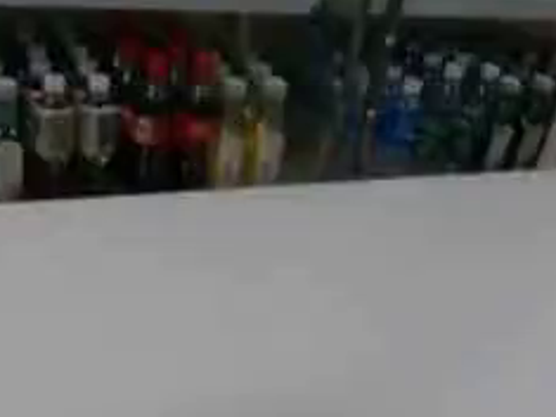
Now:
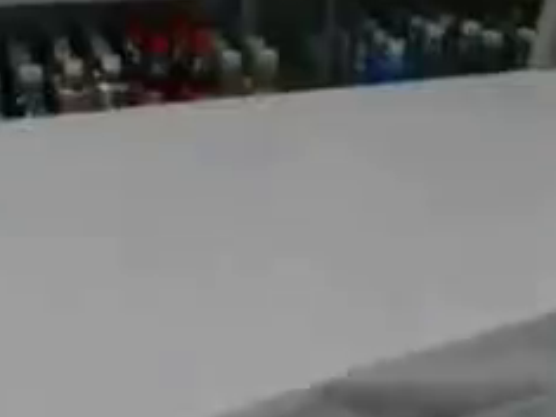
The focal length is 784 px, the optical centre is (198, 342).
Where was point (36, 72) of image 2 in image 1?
[9, 86]
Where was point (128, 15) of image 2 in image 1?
[115, 18]
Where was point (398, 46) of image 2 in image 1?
[415, 85]
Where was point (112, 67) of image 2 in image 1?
[99, 87]
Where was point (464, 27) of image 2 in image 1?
[484, 69]
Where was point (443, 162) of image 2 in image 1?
out of view
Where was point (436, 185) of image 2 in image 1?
out of view
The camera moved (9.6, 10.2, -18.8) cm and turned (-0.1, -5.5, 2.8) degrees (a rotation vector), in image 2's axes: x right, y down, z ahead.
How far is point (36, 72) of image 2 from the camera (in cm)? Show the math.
In image 1: (9, 86)
Lens distortion: small
With the camera's turn undone = (9, 86) rotated by (0.1, 5.5, -2.8) degrees = (75, 97)
Shift in x = 75 − 36 = 39 px
Pixels from centre = 75 − 198 = -123 px
Depth = (focal length × move right − pixels from centre × move ahead) ÷ shift = (784 × 9.6 − (-123) × (-18.8)) ÷ 39 = (7526.4 − 2312.4) ÷ 39 = 5214 ÷ 39 = 133.7 cm
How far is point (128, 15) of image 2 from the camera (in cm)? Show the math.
In image 1: (115, 18)
Lens distortion: small
With the camera's turn undone = (115, 18) rotated by (0.1, 5.5, -2.8) degrees = (175, 21)
Shift in x = 175 − 128 = 47 px
Pixels from centre = 175 − 198 = -23 px
Depth = (focal length × move right − pixels from centre × move ahead) ÷ shift = (784 × 9.6 − (-23) × (-18.8)) ÷ 47 = (7526.4 − 432.4) ÷ 47 = 7094 ÷ 47 = 150.9 cm
